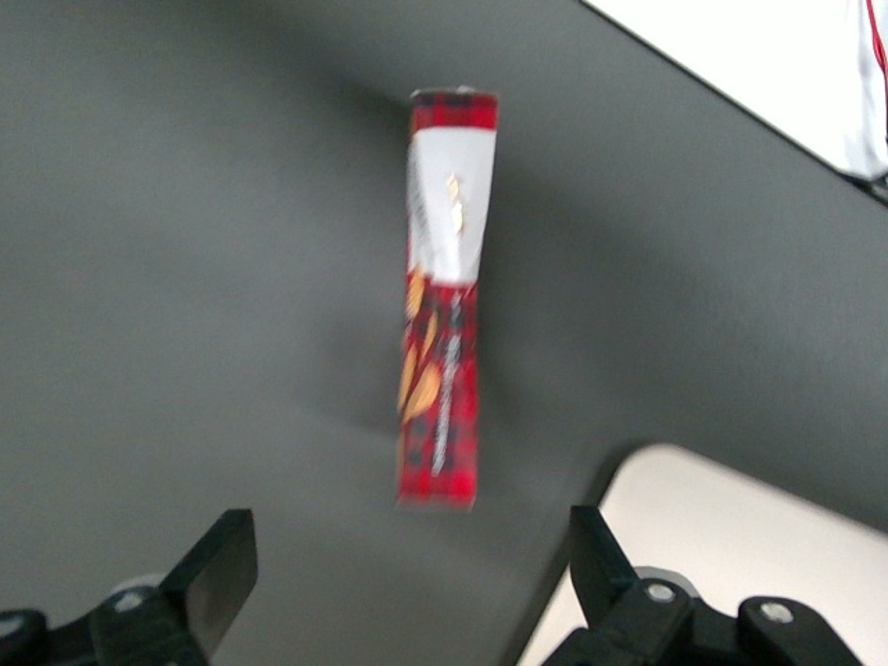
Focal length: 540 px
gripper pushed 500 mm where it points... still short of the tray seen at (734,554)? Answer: no
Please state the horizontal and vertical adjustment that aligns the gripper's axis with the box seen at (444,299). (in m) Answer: It's 0.011 m to the right and 0.053 m up.
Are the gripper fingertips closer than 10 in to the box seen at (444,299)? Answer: yes
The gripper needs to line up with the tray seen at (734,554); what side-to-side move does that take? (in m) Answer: About 0.245 m to the right.
